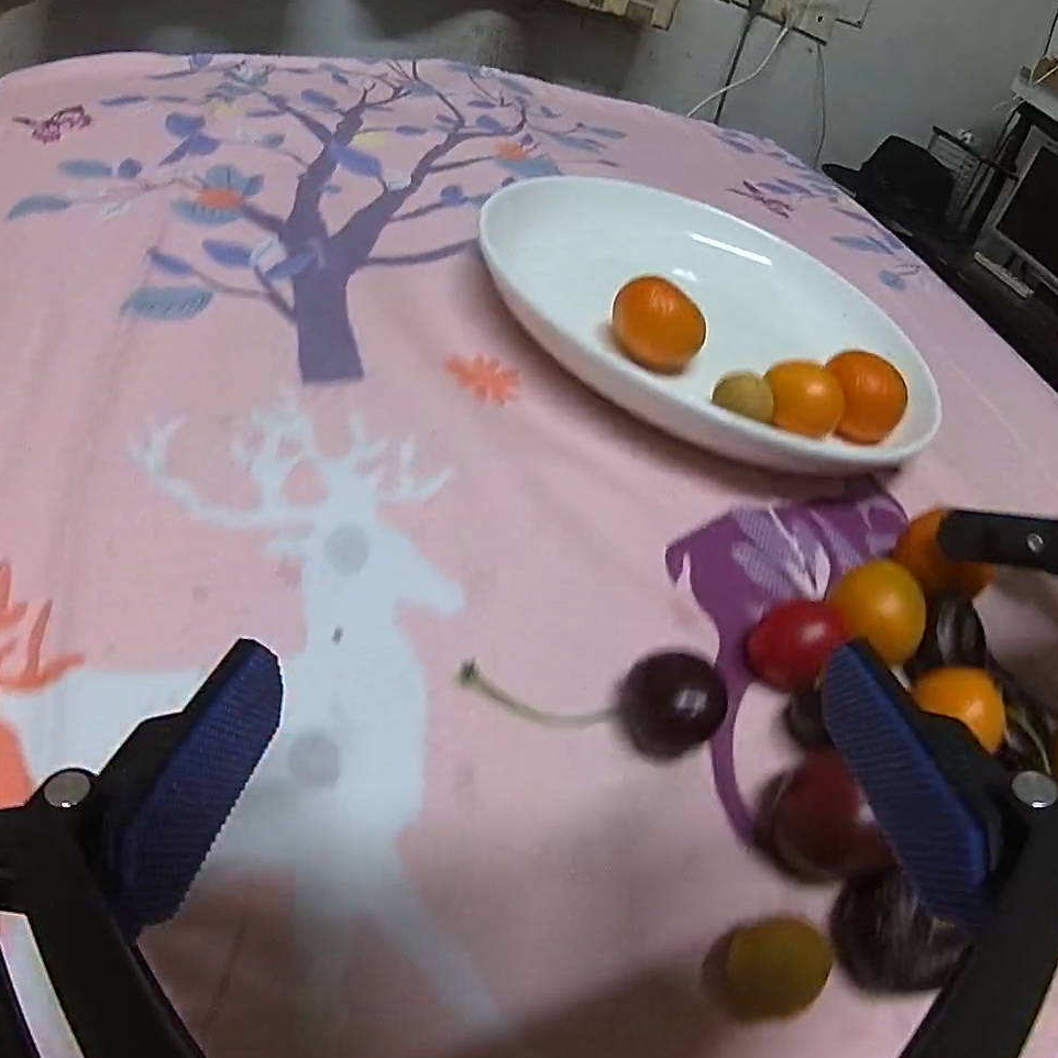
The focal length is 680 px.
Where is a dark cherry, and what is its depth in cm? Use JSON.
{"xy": [672, 697], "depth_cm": 16.5}
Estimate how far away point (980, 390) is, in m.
0.41
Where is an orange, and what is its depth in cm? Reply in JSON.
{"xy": [660, 324], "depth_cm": 27.9}
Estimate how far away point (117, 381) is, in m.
0.21
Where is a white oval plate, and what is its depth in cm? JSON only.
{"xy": [562, 245], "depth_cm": 36.6}
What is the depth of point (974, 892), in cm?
5.5
